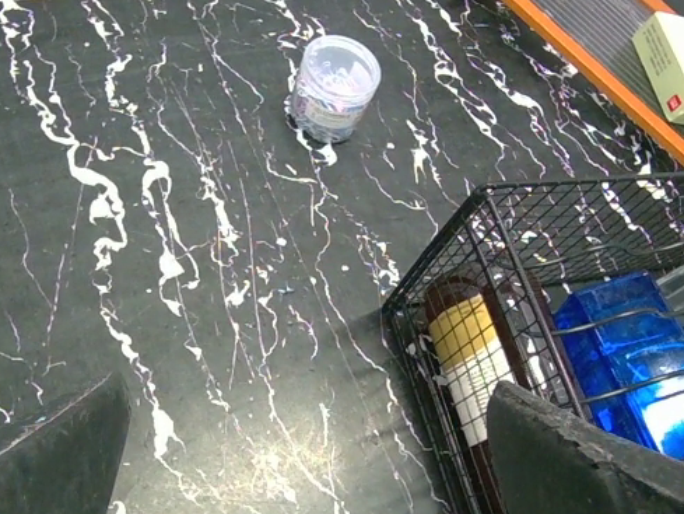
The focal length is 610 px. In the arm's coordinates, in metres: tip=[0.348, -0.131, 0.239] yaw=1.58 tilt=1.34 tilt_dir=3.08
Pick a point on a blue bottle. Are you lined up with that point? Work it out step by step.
Blue bottle: pixel (670, 413)
Going straight down, the gripper lands at: (205, 512)
Offset right in the picture ≈ 0.273 m
Offset up in the picture ≈ 0.056 m
Picture right, in the arm's axes = (cos(yaw), sin(yaw)) = (cos(1.58), sin(1.58)) = (-0.009, 1.000)
Picture up, in the arm's axes = (-sin(yaw), cos(yaw)) = (-1.000, -0.009)
Move = offset right × picture right + offset up × picture up = 0.273 × (-0.009, 1.000) + 0.056 × (-1.000, -0.009) = (-0.058, 0.272) m
Goal = tip + move = (0.348, -0.131) + (-0.058, 0.272) = (0.290, 0.141) m
Length of the move = √((-0.058)² + 0.272²) = 0.278 m
Lined up (within 0.02 m)? 0.278 ≥ 0.02, so no
